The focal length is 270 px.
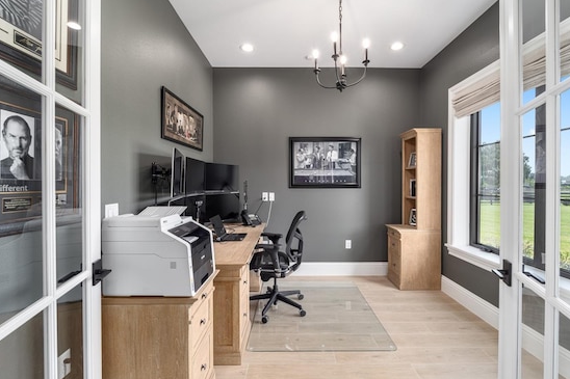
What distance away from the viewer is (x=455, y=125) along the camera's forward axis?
296 centimetres

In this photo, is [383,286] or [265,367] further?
[383,286]

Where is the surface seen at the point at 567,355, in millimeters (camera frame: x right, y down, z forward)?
(833, 490, 775)

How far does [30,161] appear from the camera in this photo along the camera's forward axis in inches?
34.1

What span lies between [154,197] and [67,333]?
1.20 meters

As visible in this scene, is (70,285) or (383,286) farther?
(383,286)

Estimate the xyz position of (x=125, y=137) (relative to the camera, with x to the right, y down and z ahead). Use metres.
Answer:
(-1.03, -0.34, 1.77)

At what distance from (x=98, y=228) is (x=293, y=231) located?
1595 millimetres

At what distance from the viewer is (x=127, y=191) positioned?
70.6 inches

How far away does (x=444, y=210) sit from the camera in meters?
3.18

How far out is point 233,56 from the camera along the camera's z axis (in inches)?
134

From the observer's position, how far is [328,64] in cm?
358

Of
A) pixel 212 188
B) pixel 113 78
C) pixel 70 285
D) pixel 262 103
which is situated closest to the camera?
pixel 70 285

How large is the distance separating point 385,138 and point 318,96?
1098 millimetres

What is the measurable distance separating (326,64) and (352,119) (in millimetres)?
810

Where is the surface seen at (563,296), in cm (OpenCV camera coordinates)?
(83, 32, 78)

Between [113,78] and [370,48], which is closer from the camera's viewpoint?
[113,78]

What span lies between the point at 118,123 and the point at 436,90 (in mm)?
3428

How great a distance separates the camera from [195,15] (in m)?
2.56

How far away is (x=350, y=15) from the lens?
8.21 ft

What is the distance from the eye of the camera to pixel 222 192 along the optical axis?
3059 millimetres

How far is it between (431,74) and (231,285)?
346 centimetres

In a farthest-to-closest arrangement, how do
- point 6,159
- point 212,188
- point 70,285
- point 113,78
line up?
point 212,188, point 113,78, point 70,285, point 6,159
